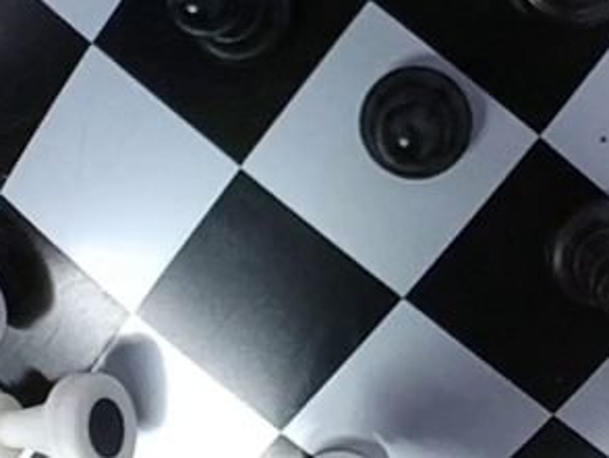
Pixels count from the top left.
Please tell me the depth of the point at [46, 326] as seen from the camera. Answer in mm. 120 millimetres
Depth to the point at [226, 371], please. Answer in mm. 115 millimetres
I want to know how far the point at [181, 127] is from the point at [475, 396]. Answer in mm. 62 millimetres
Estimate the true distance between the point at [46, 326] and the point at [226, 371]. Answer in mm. 34 millimetres
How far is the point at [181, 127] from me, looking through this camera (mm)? 108 millimetres
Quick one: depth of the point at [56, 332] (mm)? 120 millimetres
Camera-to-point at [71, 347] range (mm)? 120 millimetres
